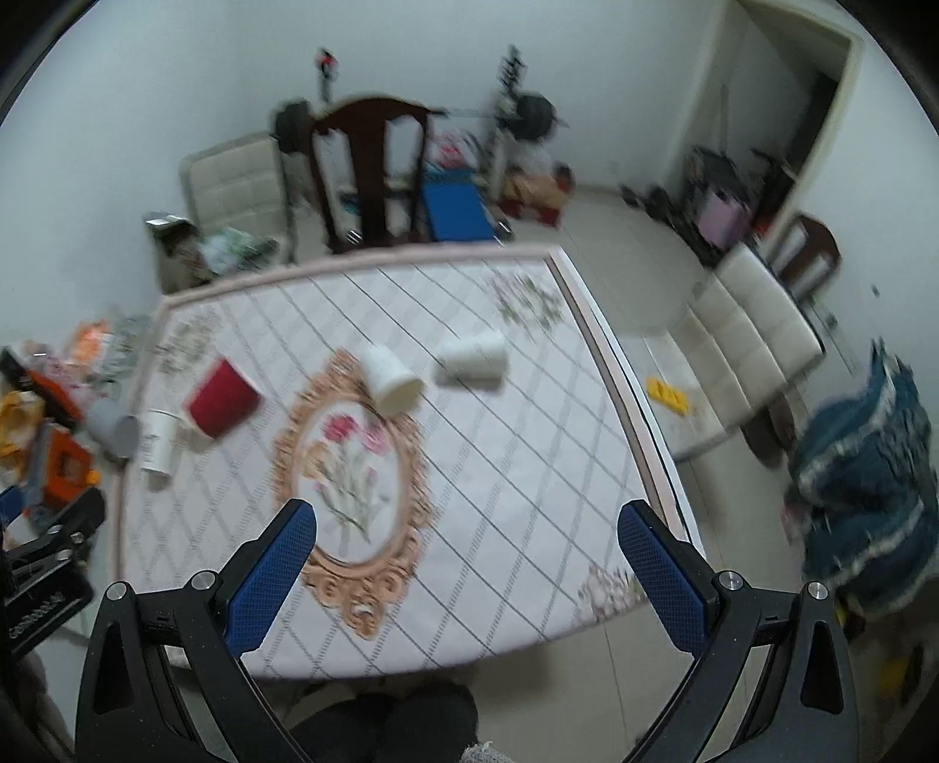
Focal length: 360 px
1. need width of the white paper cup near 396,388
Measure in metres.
0.064 m
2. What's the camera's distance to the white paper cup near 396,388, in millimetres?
454 mm
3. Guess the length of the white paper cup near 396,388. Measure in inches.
4.0 in
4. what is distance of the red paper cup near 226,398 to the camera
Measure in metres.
0.425 m
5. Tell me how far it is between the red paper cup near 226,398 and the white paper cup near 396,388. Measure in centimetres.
24.7 cm
